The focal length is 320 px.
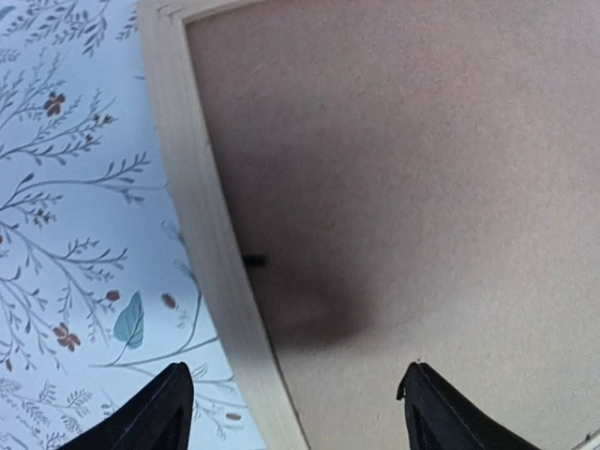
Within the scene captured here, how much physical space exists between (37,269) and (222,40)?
0.15 metres

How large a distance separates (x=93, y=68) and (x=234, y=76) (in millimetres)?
80

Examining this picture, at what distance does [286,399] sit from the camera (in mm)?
120

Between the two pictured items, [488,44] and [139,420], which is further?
[488,44]

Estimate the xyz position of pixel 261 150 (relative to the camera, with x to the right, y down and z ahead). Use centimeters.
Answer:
(-1.3, -2.5, 11.3)

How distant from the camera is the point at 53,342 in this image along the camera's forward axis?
14.0cm

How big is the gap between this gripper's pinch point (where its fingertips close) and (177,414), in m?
0.04

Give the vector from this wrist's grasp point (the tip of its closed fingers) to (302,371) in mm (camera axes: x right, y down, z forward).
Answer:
(2, 11, 29)

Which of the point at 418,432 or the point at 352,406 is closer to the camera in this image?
the point at 418,432

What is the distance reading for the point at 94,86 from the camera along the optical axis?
0.12 meters

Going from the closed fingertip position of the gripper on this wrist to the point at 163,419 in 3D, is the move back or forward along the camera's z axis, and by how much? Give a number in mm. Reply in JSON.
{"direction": "back", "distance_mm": 23}

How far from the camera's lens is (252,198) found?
0.12 metres

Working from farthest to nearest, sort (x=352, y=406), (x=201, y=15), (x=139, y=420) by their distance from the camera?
(x=352, y=406)
(x=201, y=15)
(x=139, y=420)

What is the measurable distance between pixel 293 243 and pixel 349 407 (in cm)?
8.0

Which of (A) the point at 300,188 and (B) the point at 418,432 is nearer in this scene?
(B) the point at 418,432

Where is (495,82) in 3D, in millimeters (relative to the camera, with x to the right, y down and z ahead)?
(80, -56, 104)

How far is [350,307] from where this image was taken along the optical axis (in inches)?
4.60

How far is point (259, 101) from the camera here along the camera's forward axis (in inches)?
4.32

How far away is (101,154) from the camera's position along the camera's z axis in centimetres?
12.7

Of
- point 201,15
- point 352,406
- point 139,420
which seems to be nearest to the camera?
point 139,420

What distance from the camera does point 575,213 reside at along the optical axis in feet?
0.37

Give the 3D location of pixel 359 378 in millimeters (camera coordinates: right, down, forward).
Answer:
(26, 67, 123)

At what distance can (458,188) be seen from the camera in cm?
11.1

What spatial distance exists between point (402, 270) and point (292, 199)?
4.8cm

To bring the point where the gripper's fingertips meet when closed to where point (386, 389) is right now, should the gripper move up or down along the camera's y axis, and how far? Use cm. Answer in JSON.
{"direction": "down", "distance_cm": 2.3}

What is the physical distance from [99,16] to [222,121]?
9.9cm

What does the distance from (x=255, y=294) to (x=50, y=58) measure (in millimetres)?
163
